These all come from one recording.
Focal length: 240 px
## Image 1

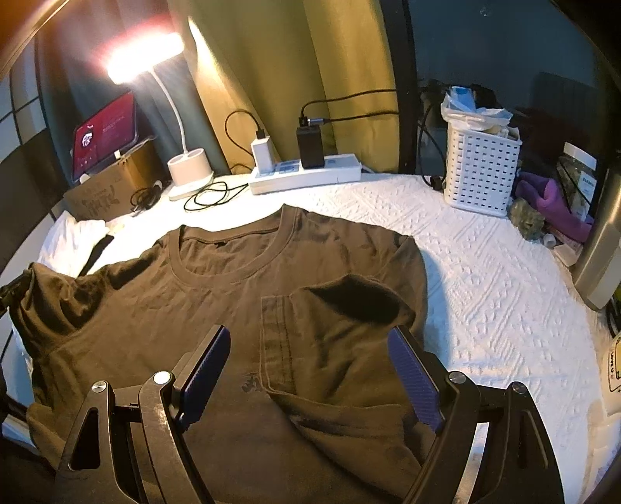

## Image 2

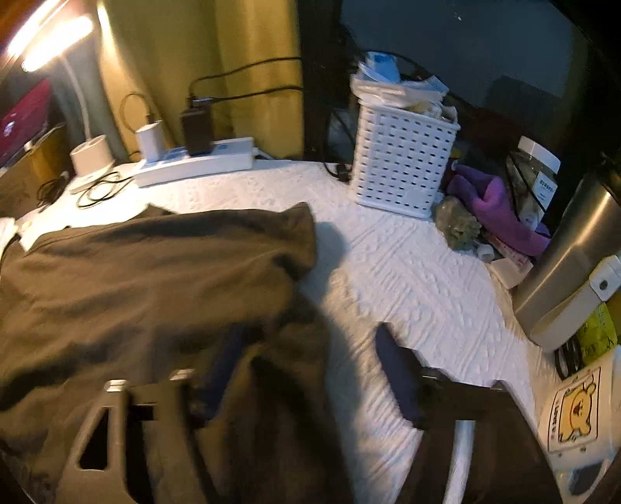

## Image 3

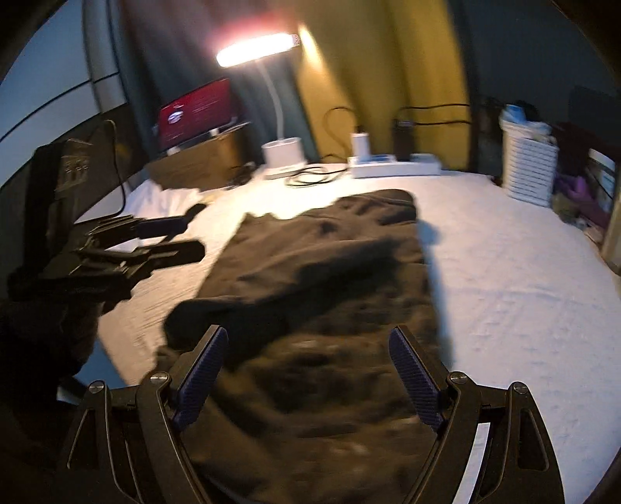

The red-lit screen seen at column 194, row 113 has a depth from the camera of 48.4 centimeters.
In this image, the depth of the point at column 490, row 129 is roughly 29.8 centimeters.
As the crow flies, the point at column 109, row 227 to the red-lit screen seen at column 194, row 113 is 50.8 centimeters.
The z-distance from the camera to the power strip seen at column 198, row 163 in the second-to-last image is 28.0 centimeters.
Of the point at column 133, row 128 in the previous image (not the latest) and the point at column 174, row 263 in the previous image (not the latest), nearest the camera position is the point at column 174, row 263 in the previous image (not the latest).
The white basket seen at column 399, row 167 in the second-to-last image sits 21.0 centimeters from the camera.
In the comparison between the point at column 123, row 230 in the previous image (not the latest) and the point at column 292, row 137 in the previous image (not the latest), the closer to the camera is the point at column 123, row 230 in the previous image (not the latest).
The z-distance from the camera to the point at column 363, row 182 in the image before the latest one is 23.5 centimeters.
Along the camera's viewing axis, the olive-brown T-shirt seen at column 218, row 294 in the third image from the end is 23.4 centimeters out.
